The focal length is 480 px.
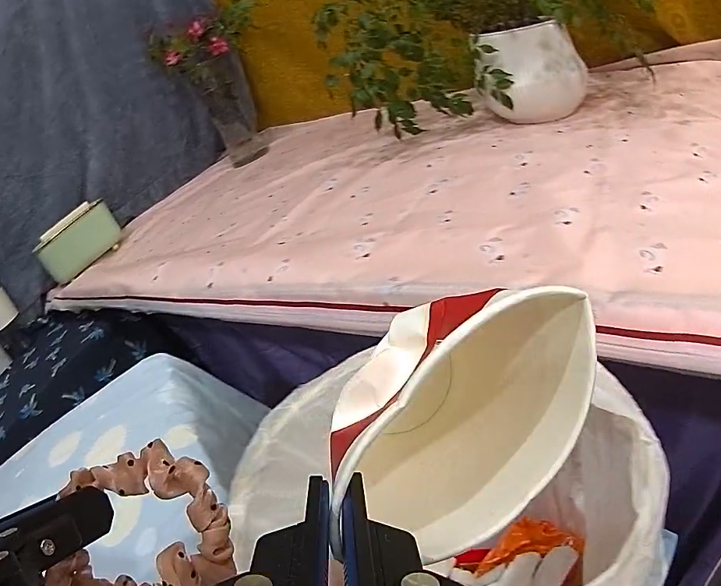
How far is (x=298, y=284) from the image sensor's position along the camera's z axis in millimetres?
435

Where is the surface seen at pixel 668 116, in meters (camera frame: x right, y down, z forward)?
(0.386, -0.240, 0.493)

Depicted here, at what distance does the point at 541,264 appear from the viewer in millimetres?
327

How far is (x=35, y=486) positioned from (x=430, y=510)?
469mm

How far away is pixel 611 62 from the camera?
2.304ft

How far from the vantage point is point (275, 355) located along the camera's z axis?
0.82 meters

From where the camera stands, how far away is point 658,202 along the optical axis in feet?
1.13

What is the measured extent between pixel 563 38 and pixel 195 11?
88.3 cm

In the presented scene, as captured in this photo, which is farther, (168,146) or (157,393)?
(168,146)

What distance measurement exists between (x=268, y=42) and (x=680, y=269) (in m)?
1.08

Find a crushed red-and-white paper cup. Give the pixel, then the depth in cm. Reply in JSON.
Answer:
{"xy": [475, 418], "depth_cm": 14.4}

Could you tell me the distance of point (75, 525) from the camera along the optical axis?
12.2cm

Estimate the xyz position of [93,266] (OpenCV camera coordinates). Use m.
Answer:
(-0.567, -0.074, 0.924)

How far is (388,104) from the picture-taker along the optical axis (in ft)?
1.96

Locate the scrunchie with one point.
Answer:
[178, 527]

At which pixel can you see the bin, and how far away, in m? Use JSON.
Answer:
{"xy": [638, 473], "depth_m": 0.187}

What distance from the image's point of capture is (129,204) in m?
1.15

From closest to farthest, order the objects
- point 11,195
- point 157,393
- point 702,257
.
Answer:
1. point 702,257
2. point 157,393
3. point 11,195

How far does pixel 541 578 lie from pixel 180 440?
31.6 centimetres

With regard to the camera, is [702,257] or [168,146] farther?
[168,146]
